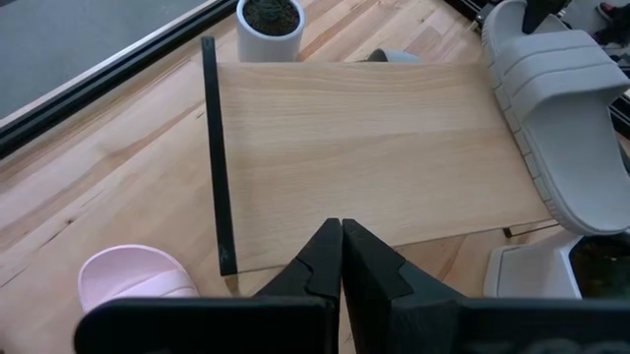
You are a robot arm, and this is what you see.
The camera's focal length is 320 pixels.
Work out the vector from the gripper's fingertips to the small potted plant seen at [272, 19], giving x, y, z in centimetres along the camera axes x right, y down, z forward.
(-7.0, -23.4, 31.5)
